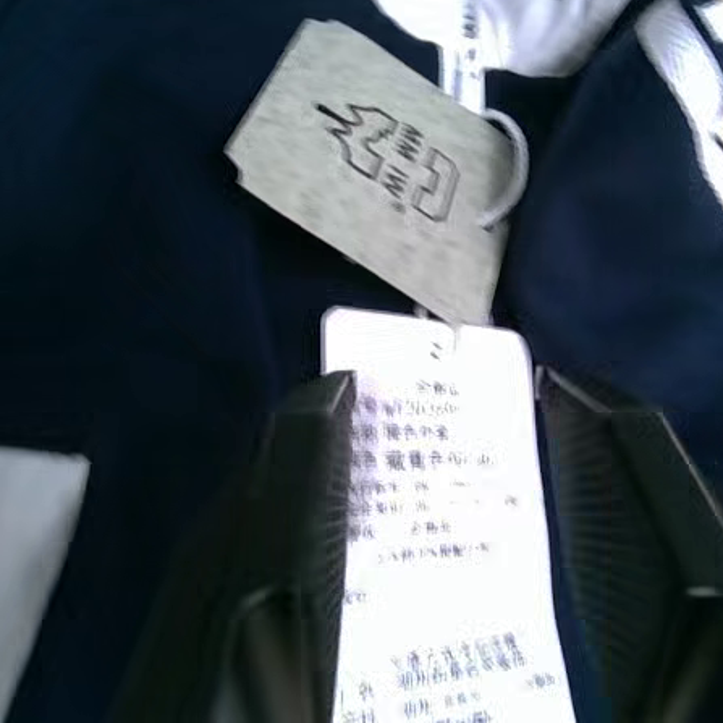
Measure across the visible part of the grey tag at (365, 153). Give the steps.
Physical span ≈ 6.7 cm
Endpoints: (264, 87), (503, 243)
Span in the image = √((503 - 264)² + (243 - 87)²) = 285 px
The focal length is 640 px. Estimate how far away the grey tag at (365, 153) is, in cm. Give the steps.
Depth = focal length × physical span / span in the image = 640 × 6.7 / 285 = 15.0 cm
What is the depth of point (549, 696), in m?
0.116
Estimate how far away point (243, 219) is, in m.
0.127
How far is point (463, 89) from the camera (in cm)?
17.7
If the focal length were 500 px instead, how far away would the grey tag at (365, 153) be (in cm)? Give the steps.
Depth = focal length × physical span / span in the image = 500 × 6.7 / 285 = 11.8 cm
